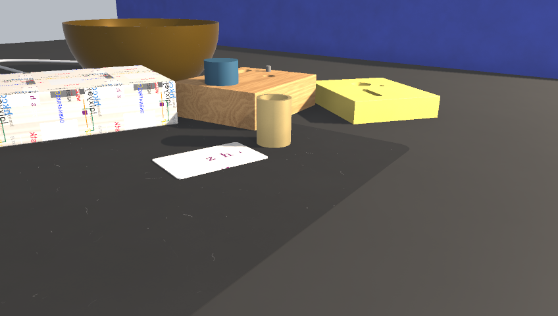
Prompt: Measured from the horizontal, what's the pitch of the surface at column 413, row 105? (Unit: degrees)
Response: 90

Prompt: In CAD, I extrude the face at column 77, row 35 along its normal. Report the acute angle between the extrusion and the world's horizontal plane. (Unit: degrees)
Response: 6

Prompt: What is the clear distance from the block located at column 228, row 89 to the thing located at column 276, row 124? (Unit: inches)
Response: 1

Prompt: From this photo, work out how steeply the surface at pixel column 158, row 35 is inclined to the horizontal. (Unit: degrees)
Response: 87

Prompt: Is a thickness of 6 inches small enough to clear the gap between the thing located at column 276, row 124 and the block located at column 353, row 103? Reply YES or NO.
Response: NO

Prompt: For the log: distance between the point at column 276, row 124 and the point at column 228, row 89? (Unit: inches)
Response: 4

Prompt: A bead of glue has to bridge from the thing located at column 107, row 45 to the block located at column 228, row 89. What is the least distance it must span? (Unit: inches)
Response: 3

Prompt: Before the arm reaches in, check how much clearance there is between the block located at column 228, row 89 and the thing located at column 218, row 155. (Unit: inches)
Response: 2

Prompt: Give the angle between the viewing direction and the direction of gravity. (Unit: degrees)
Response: 70

